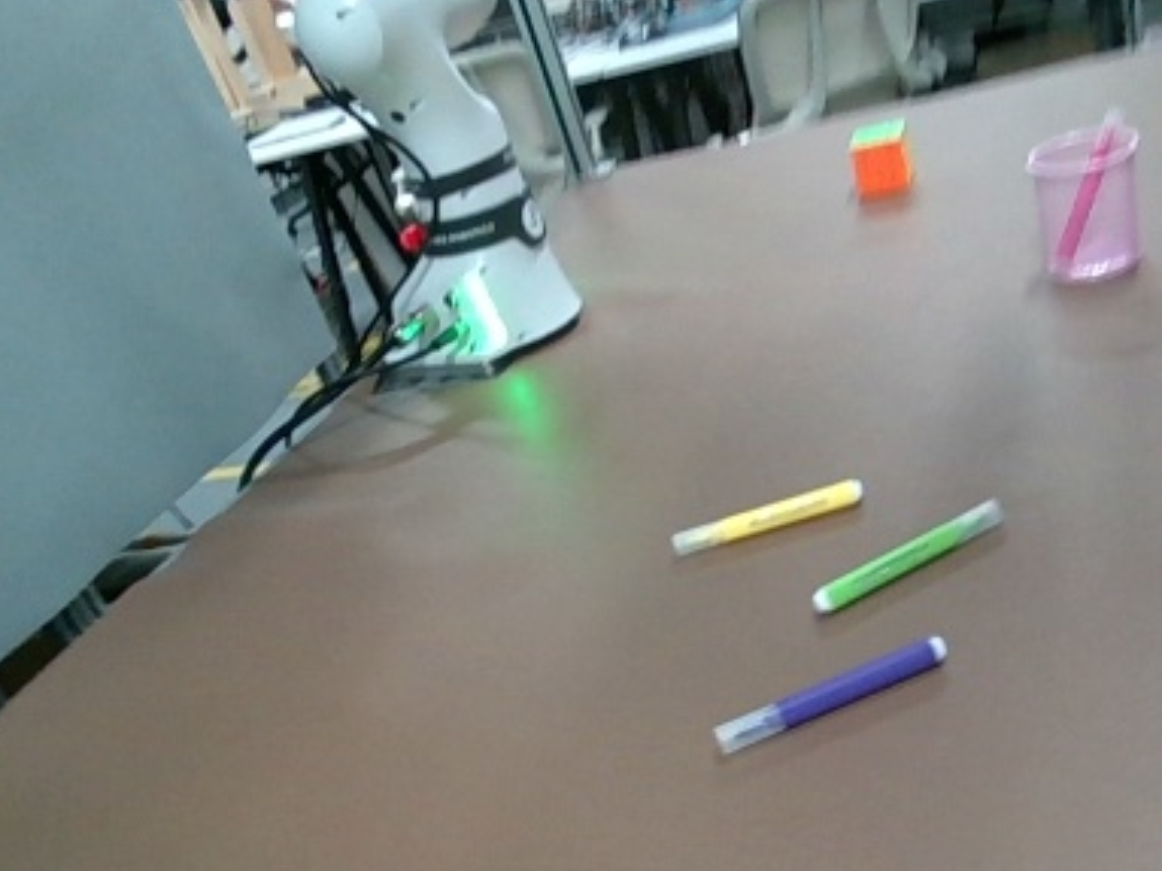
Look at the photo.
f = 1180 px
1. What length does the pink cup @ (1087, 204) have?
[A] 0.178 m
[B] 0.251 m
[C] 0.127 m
C
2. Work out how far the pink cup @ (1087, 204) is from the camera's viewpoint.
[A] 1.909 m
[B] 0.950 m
B
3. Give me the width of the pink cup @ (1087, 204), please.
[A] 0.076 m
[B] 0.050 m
A
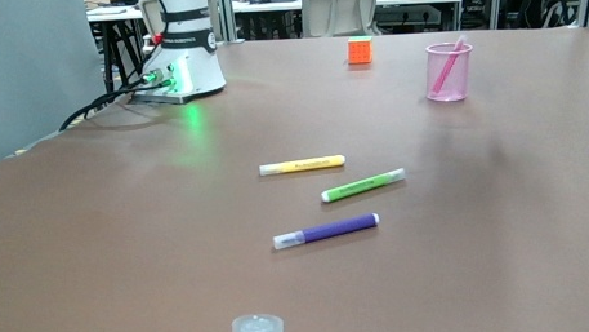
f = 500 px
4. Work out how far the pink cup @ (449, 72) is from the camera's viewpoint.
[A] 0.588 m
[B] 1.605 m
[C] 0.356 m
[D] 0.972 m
D
